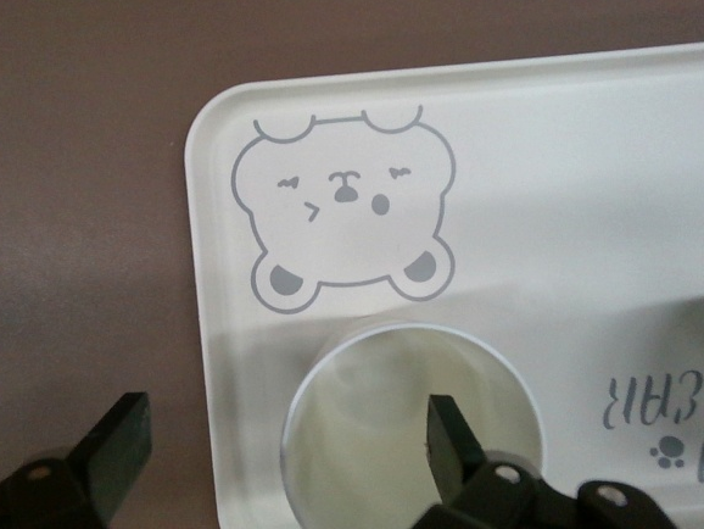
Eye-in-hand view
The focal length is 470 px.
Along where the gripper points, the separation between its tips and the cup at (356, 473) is 3.8 cm.
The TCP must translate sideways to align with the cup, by 2.7 cm right.
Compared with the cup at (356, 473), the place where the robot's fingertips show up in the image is higher.
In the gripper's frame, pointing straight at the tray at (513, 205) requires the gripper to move up.
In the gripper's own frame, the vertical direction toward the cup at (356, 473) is down.
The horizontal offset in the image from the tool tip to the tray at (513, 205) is 10.1 cm right.
